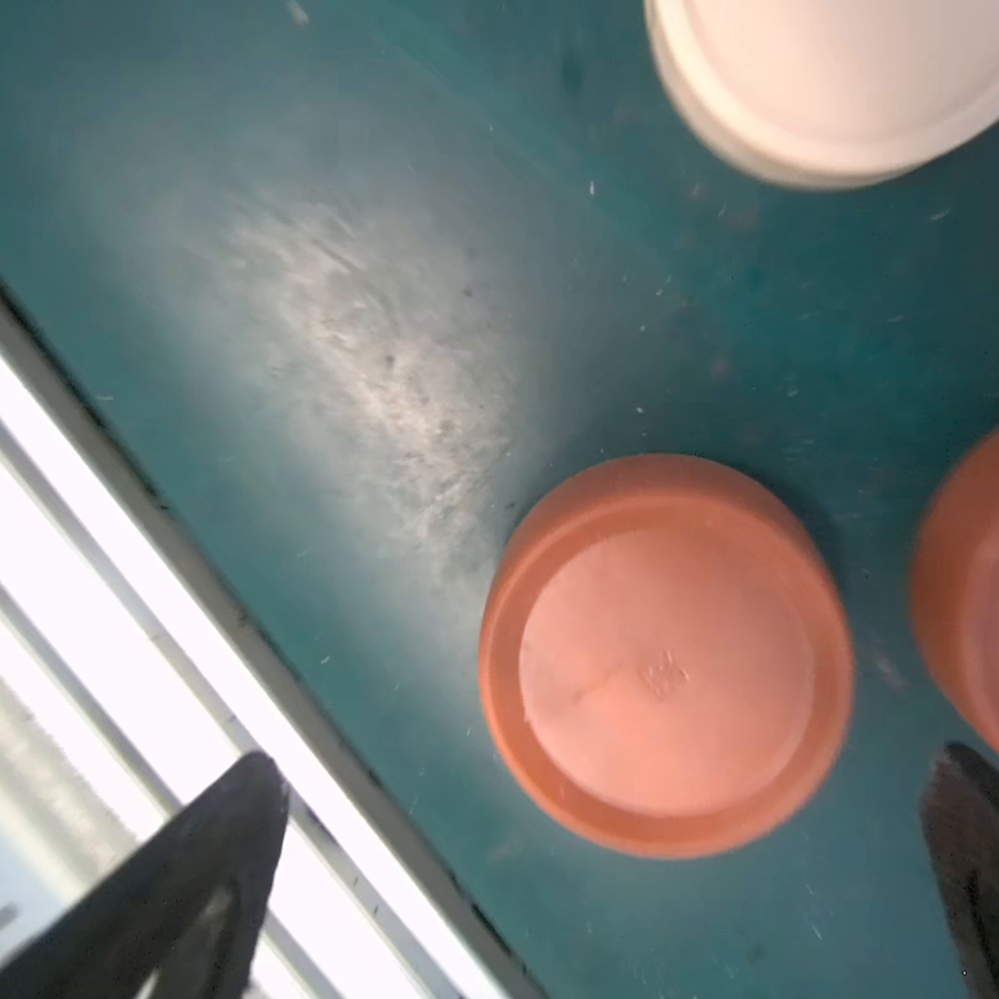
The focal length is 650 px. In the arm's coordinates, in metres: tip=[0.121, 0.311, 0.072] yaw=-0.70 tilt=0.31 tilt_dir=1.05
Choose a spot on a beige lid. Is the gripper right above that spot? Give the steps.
Beige lid: at (866, 24)
Going straight down, the gripper lands at: (602, 647)
Gap right in the image ≈ 0.046 m
Gap up in the image ≈ 0.111 m
Image right, in the arm's axes = (cos(yaw), sin(yaw)) = (cos(-0.70), sin(-0.70)) = (0.765, -0.644)
Image up, in the arm's axes = (-sin(yaw), cos(yaw)) = (0.644, 0.765)
Move = gap right × image right + gap up × image up = 0.046 × (0.765, -0.644) + 0.111 × (0.644, 0.765) = (0.107, 0.055) m
Target = tip + move = (0.121, 0.311) + (0.107, 0.055) = (0.228, 0.366) m
Length of the move = √(0.107² + 0.055²) = 0.120 m
Lined up (within 0.02 m)? 0.120 ≥ 0.02, so no
